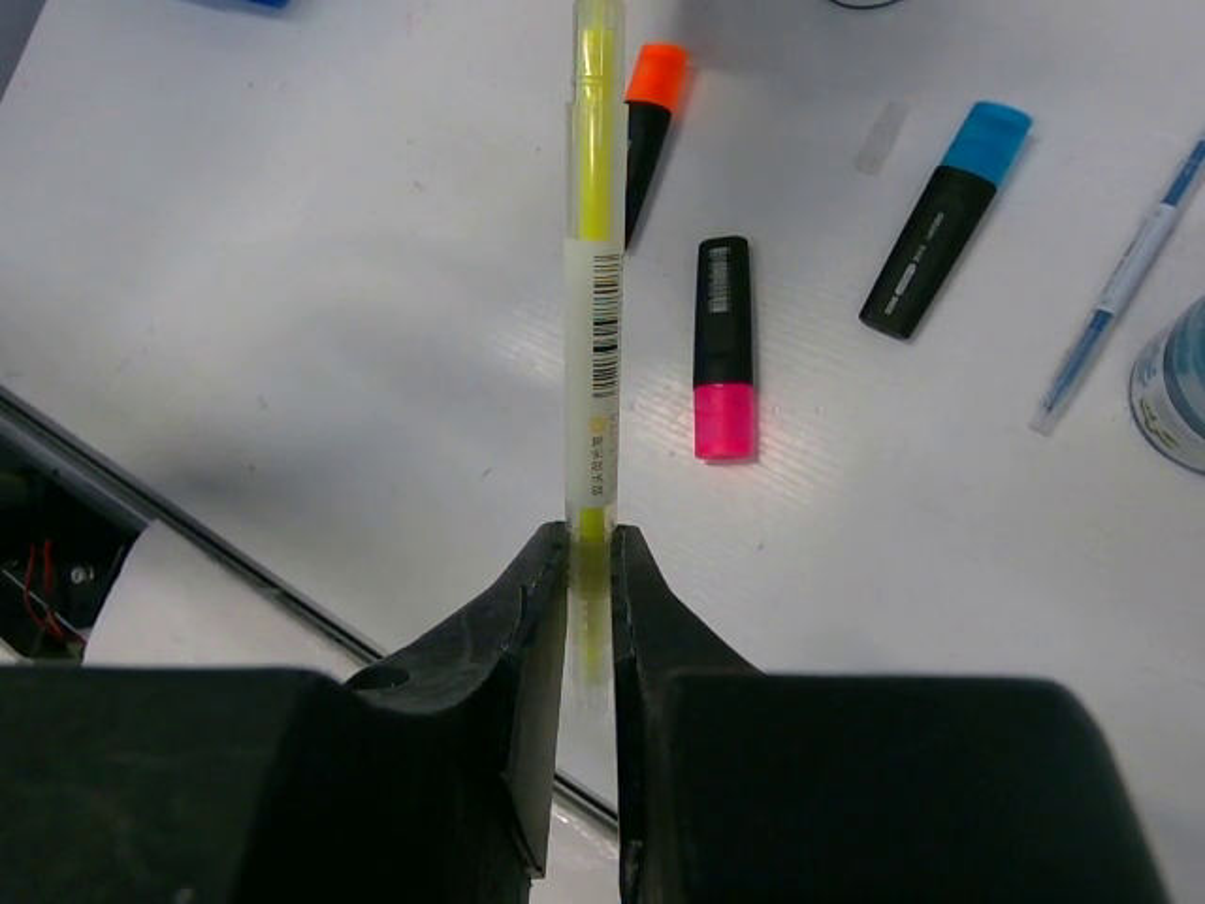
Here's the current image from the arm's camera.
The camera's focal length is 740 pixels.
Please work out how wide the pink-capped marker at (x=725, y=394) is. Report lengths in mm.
25

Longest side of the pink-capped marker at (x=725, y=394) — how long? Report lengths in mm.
106

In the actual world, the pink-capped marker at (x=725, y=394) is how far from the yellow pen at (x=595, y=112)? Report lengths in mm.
225

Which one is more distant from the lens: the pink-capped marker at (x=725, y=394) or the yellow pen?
pink-capped marker

